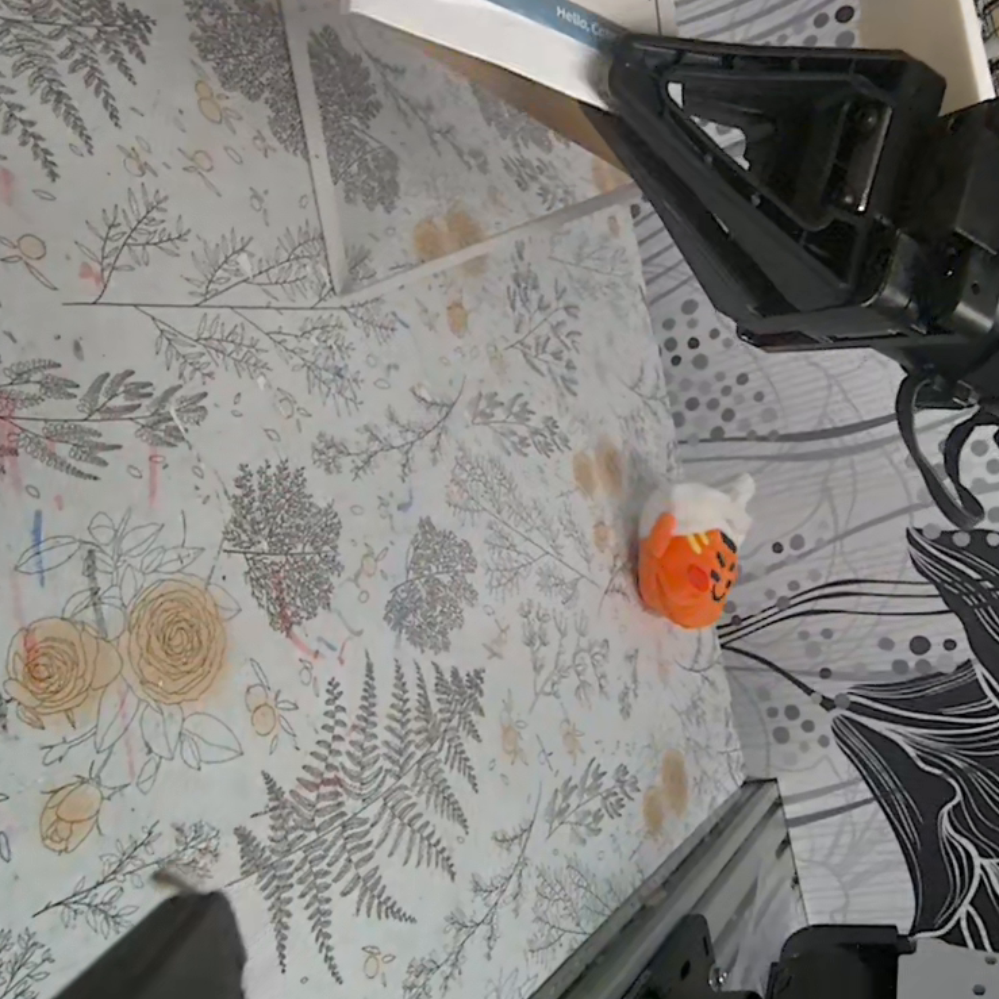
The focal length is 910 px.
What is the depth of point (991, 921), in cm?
71.4
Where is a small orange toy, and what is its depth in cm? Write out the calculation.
Pixel: (694, 518)
Edges: (686, 627), (697, 484)
Apparent size = √((697 - 686)² + (627 - 484)²) = 143 px
Real size ≈ 9.3 cm
Distance = focal length × real size / apparent size = 910 × 9.3 / 143 = 59.2 cm
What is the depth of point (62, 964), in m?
0.249
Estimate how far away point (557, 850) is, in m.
0.478
